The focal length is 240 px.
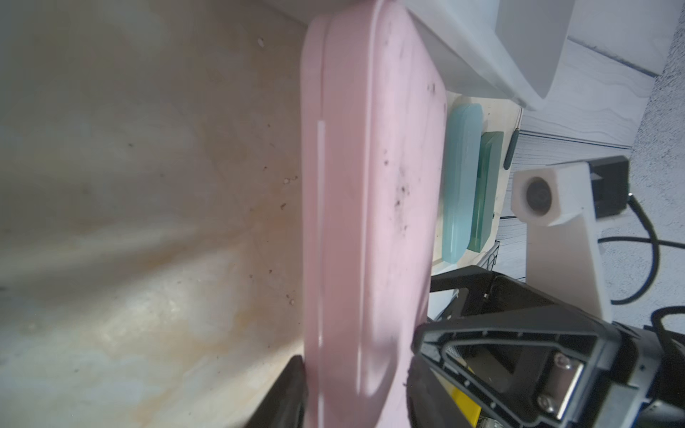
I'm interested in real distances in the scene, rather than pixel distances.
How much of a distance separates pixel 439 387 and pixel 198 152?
0.12 meters

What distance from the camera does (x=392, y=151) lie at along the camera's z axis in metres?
0.06

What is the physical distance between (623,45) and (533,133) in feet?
0.68

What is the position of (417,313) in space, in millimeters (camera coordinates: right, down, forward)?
(35, 44, 124)

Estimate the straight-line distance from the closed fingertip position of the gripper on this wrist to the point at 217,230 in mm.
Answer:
81

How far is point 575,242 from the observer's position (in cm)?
13.3

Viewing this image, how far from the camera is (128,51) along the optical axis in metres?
0.08

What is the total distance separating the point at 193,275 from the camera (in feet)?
0.37

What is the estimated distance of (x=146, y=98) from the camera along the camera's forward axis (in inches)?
3.42

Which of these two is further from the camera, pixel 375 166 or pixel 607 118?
pixel 607 118

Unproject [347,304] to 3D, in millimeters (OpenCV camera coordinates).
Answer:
(0, 22, 70)

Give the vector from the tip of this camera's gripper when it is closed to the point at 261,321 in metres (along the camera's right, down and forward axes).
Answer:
(-0.052, 0.005, 0.048)

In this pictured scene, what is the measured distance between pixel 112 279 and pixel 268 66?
4.20 inches

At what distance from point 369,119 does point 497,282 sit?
0.549ft

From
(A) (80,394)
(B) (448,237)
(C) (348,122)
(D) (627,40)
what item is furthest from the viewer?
(D) (627,40)

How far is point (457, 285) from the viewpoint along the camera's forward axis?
0.18 m

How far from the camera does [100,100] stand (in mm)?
79

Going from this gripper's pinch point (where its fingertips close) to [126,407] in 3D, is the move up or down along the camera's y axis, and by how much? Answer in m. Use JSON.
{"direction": "down", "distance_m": 0.026}

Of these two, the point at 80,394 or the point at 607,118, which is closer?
the point at 80,394

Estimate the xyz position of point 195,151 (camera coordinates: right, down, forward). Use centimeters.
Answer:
(-6.5, -2.9, 10.2)

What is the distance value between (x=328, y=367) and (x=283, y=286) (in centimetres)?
8.1

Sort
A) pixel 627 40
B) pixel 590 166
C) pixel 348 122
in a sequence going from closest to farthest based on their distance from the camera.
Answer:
pixel 348 122 < pixel 590 166 < pixel 627 40

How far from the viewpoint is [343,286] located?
70 mm

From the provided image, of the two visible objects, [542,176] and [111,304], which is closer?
[111,304]

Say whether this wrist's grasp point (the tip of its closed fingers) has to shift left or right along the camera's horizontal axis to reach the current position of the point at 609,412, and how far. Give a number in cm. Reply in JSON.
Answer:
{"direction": "right", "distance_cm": 11.8}

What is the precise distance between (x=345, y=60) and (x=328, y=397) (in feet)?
0.30

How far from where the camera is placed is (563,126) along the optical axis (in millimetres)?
573
